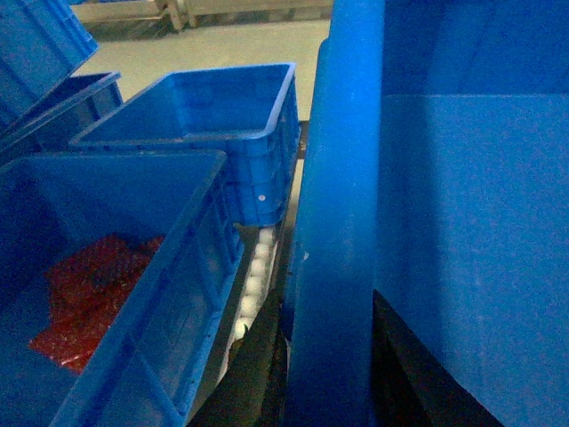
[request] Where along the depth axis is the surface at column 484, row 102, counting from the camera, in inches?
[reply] approximately 11.3 in
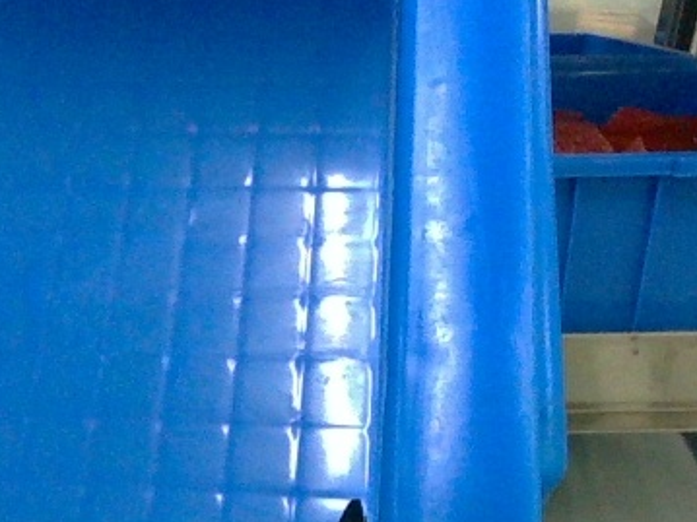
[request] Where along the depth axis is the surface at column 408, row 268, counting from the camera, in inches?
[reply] approximately 3.5 in
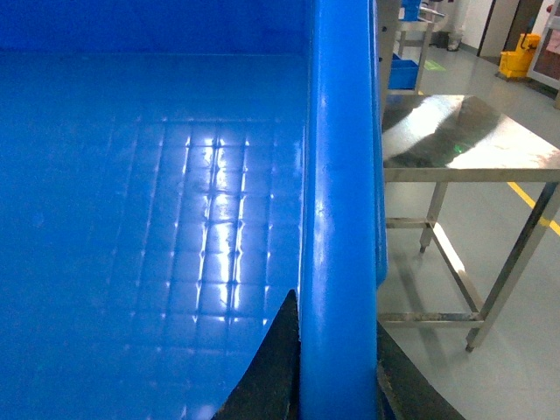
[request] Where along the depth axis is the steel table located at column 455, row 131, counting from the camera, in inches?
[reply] approximately 42.4 in
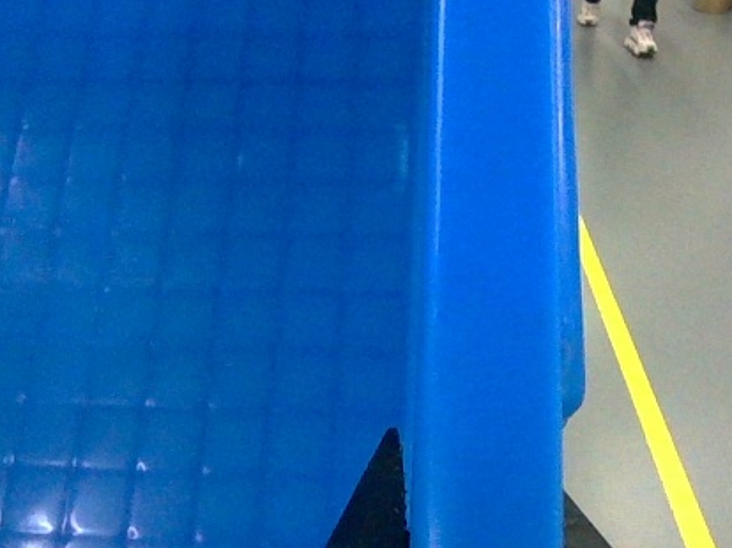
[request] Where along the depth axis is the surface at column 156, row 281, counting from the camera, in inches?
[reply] approximately 9.7 in
